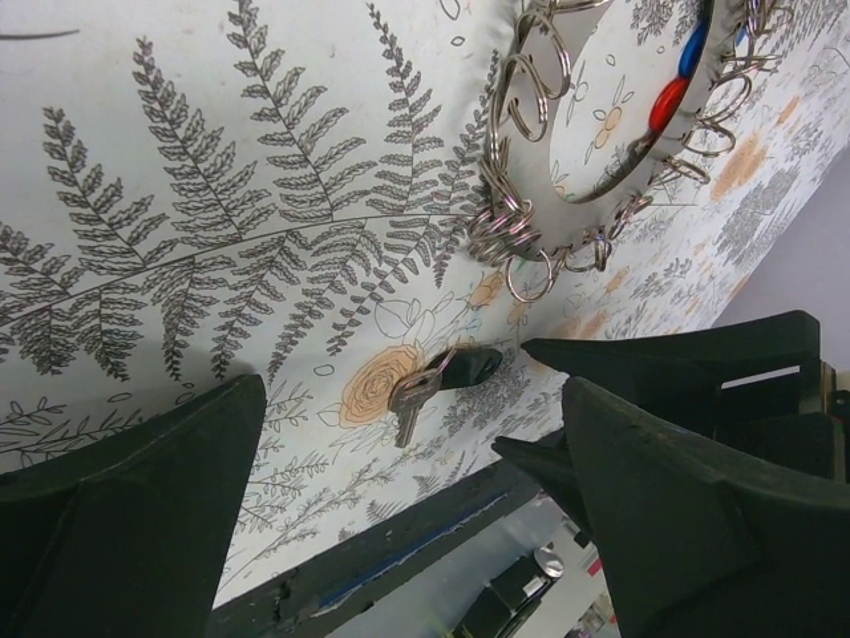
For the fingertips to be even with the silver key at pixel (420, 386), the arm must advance 38 mm.
